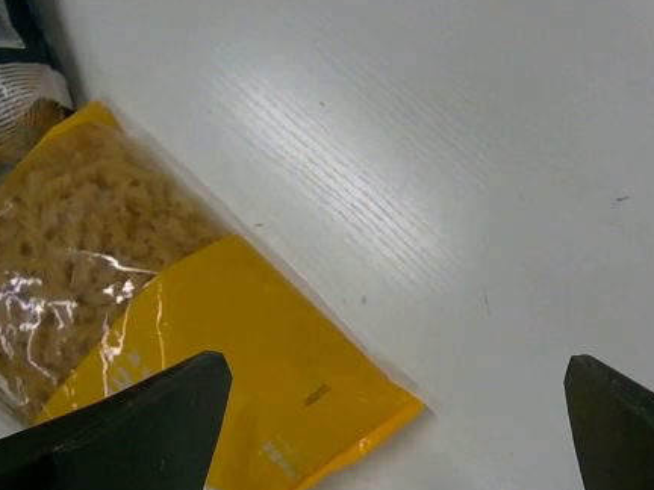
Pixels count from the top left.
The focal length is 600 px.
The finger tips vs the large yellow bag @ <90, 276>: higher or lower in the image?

Lower

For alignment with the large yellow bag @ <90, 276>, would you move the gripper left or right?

left

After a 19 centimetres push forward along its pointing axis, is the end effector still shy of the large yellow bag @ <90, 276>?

No

